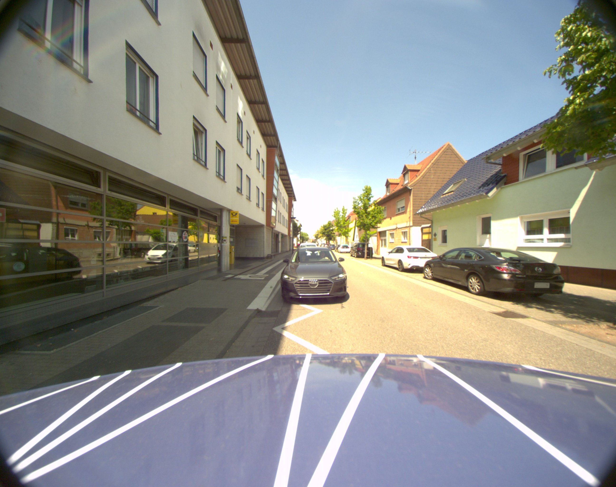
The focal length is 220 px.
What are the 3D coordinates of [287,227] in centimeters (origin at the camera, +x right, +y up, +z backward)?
(-372, 313, -3695)

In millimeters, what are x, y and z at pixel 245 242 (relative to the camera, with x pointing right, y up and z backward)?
(-5554, 305, -18936)

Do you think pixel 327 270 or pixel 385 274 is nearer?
pixel 327 270

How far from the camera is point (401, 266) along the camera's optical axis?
12.0m

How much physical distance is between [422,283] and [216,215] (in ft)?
35.4

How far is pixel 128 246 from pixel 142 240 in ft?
1.26

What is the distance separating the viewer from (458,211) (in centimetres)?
1413

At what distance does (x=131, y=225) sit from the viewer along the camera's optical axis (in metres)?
6.04

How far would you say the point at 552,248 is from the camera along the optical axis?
8840 mm

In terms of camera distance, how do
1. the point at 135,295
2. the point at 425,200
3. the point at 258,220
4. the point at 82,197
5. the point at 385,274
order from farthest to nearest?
the point at 425,200, the point at 258,220, the point at 385,274, the point at 135,295, the point at 82,197

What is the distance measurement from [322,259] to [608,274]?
9.43 meters

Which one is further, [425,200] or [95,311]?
[425,200]

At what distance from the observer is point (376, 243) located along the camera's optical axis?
33274 mm

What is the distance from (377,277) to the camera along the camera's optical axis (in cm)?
1058

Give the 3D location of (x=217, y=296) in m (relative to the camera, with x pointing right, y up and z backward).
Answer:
(-2.72, -1.51, -6.44)

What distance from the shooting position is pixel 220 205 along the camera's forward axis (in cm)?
944

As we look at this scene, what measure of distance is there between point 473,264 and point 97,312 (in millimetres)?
10499

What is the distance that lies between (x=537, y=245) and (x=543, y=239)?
43cm

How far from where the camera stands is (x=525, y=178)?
10.1 metres

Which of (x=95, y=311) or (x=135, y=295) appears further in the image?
(x=135, y=295)

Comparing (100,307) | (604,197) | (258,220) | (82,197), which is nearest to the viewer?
(82,197)

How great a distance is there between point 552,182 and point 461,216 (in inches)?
204

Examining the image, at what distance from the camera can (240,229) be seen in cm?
1896
